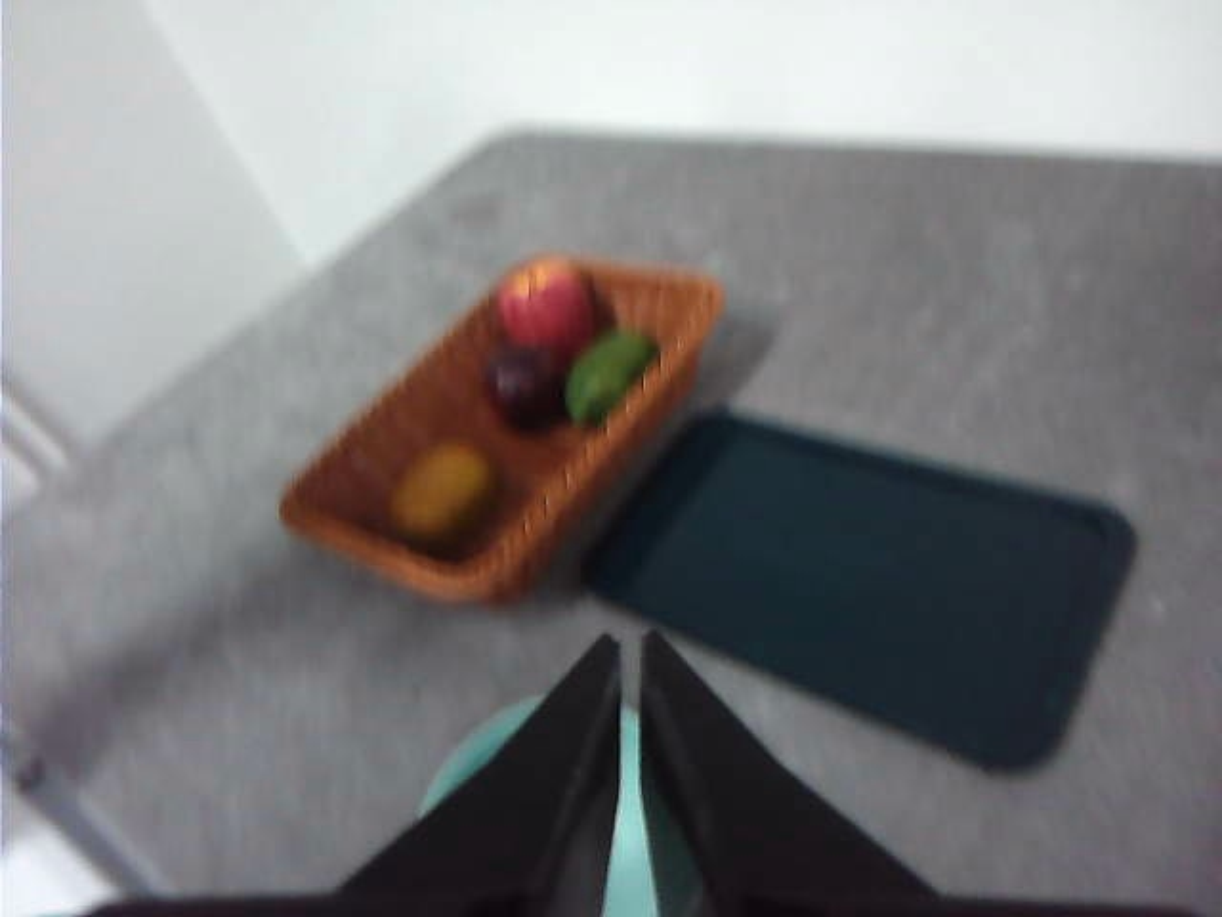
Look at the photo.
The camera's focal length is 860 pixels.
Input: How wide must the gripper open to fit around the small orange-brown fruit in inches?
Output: 2.8 inches.
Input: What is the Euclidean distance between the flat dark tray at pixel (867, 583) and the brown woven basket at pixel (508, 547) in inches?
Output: 7.7 inches.
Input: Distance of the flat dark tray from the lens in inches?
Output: 18.1 inches.
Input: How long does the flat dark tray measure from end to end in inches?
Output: 10.4 inches.
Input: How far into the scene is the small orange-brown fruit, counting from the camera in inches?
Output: 20.5 inches.
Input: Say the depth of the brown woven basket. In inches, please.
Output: 18.5 inches.
